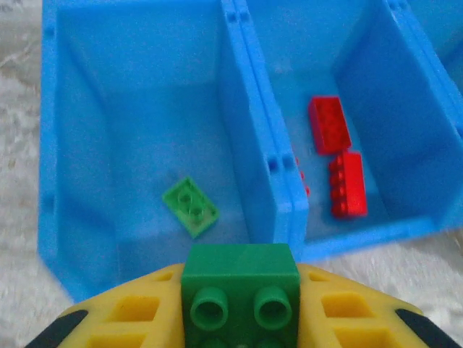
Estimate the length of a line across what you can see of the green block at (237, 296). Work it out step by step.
Real size ≈ 3.0 cm
Edge pixels: (181, 296), (299, 296)
Size in the image = 299 − 181 = 118 px
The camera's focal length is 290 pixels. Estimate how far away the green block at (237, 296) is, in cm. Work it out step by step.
Distance from the camera = focal length × real size / size in the image = 290 × 3.0 / 118 = 7.4 cm
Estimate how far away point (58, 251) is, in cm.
15.3
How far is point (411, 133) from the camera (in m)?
0.256
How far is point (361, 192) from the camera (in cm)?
27.6
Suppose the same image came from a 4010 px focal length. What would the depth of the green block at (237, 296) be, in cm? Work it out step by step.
Distance from the camera = focal length × real size / size in the image = 4010 × 3.0 / 118 = 101.9 cm
